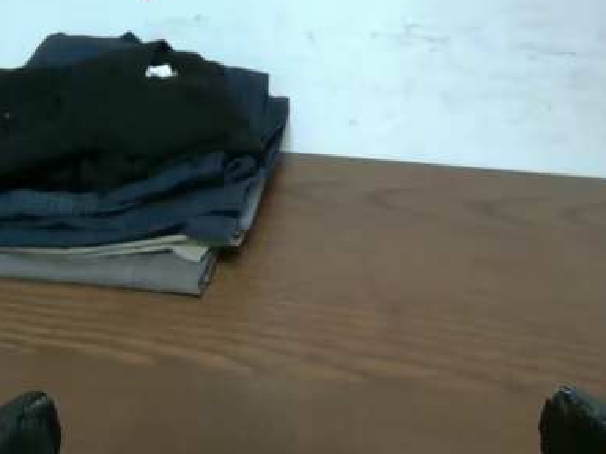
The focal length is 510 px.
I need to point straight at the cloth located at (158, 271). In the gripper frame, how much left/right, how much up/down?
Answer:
10.3 centimeters to the left / 11.1 centimeters down.
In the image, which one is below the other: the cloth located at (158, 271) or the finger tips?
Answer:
The finger tips.
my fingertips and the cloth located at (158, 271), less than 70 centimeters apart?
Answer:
Yes.
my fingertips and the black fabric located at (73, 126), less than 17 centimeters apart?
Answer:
No.
